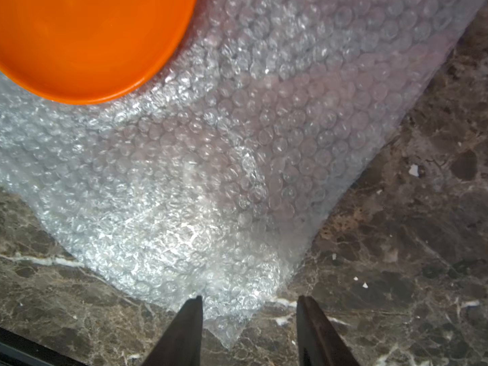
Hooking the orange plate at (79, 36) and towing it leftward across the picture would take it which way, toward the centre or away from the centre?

away from the centre

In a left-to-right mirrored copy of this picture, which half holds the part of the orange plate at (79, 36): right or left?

right

